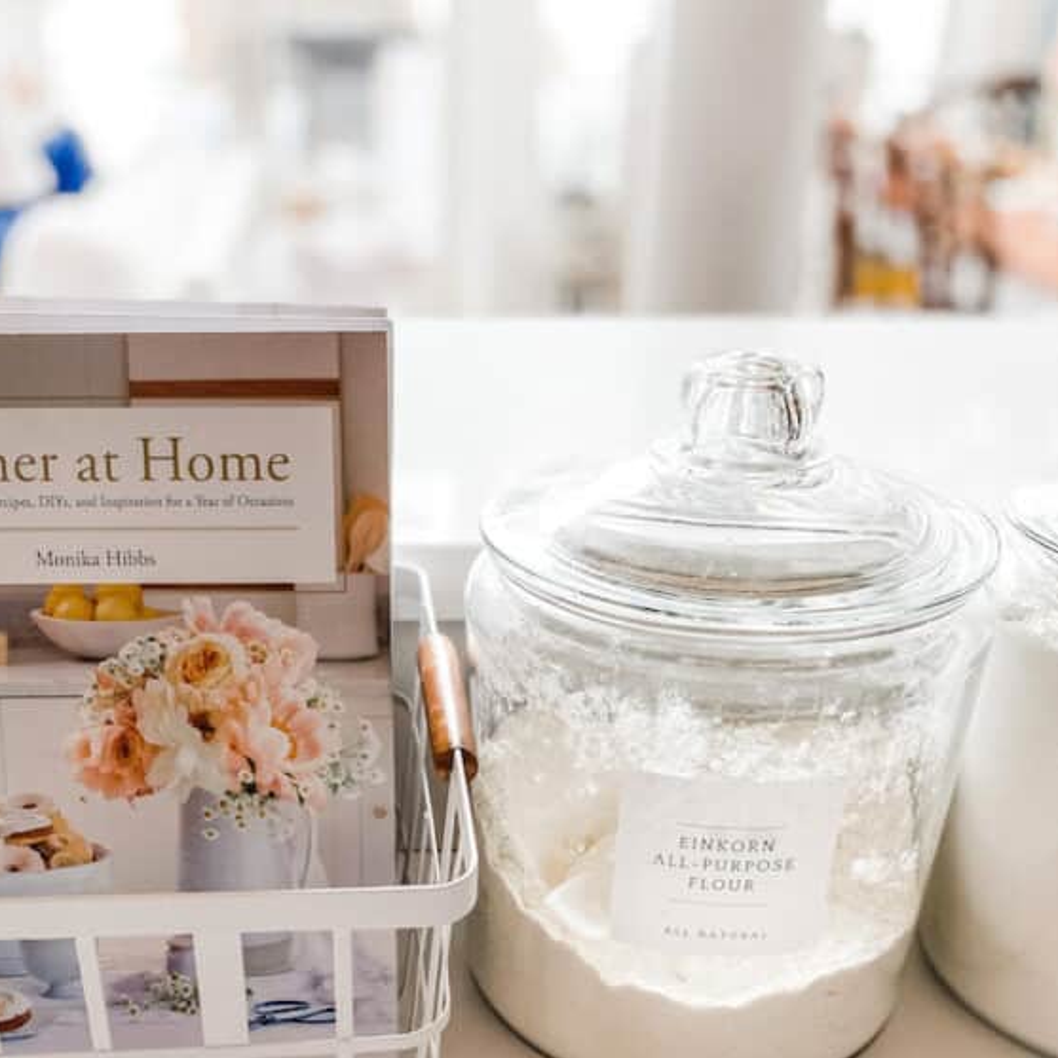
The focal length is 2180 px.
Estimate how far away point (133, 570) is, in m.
0.708
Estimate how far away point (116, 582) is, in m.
0.708
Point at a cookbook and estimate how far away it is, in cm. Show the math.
Location: (88, 635)
Edge pixels: (31, 304), (162, 1045)
Apparent size = √((162 - 31)² + (1045 - 304)²) = 752 px
Physical size ≈ 24.6 cm
Depth = focal length · physical size / apparent size = 2180 · 24.6 / 752 = 71.3 cm
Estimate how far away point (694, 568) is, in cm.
72.8
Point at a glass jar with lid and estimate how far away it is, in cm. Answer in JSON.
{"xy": [718, 741], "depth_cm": 74.8}
